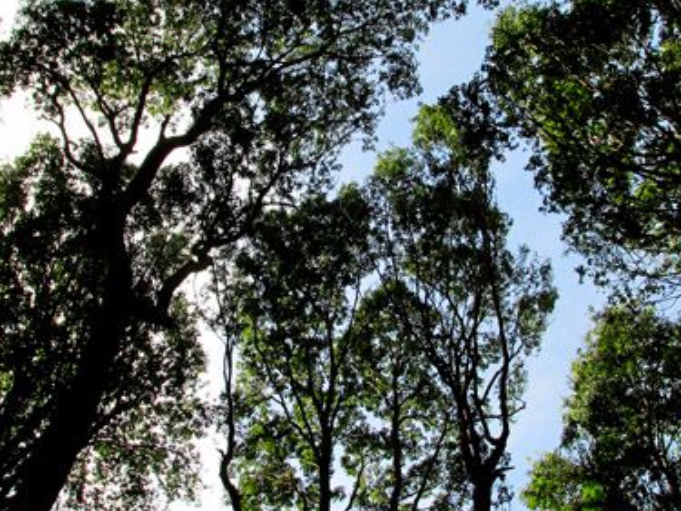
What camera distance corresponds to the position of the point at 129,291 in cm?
1223

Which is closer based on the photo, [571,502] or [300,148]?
[300,148]

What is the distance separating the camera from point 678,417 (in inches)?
723

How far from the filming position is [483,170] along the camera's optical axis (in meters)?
16.5

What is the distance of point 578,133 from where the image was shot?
15.5 metres

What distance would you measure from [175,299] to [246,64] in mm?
7288

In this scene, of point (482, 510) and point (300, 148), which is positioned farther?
point (300, 148)

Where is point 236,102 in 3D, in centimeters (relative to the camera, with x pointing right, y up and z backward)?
(-284, 426, -1677)

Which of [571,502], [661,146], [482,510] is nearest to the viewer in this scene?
[482,510]

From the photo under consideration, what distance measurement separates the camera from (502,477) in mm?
14762

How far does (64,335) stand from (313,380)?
6.50m

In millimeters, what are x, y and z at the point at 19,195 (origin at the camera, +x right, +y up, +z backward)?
(-8971, 1730, -17368)

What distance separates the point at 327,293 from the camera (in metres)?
16.1

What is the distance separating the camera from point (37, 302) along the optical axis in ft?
53.3

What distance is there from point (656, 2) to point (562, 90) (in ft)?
9.61

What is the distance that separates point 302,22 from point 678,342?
14.8 meters

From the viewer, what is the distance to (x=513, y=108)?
1577 centimetres

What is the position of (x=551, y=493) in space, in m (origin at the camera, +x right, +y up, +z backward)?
(7.19, -8.01, -21.03)

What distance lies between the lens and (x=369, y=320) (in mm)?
16510

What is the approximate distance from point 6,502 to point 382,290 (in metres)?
9.98

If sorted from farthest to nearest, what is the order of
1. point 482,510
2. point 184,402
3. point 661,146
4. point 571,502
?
1. point 571,502
2. point 184,402
3. point 661,146
4. point 482,510

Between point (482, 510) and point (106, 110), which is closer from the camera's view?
point (482, 510)

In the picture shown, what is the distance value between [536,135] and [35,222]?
13.3m
